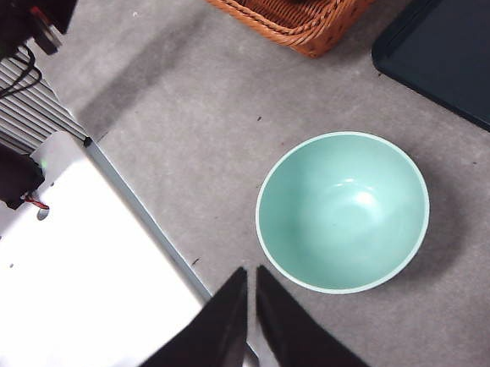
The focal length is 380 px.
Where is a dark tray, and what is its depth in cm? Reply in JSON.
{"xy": [454, 54], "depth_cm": 33.5}
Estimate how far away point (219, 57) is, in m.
0.454
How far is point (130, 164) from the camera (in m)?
0.442
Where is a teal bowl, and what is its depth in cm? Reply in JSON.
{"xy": [342, 210], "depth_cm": 32.5}
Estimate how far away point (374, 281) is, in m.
0.252
